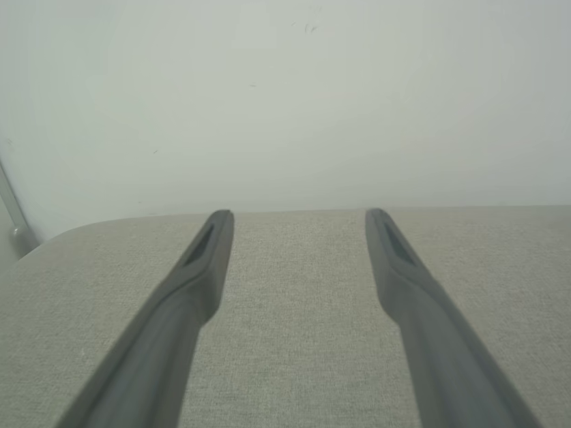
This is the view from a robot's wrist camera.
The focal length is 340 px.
If I drew a straight line from the surface at (430, 372) to the surface at (164, 328), how long would it be? Round it.
Answer: 2 inches
What's the camera depth reading for the surface at (142, 33)? Round it.
Answer: 23 inches
Is the separation between the surface at (212, 232) and the camera under 2.2 inches?
Answer: nope
Depth to the surface at (104, 51), please. Round it.
Answer: 24 inches
What's the range from the camera to the surface at (444, 153)? Round it.
Answer: 25 inches
depth from camera for the surface at (419, 172)
Round it.
Answer: 26 inches
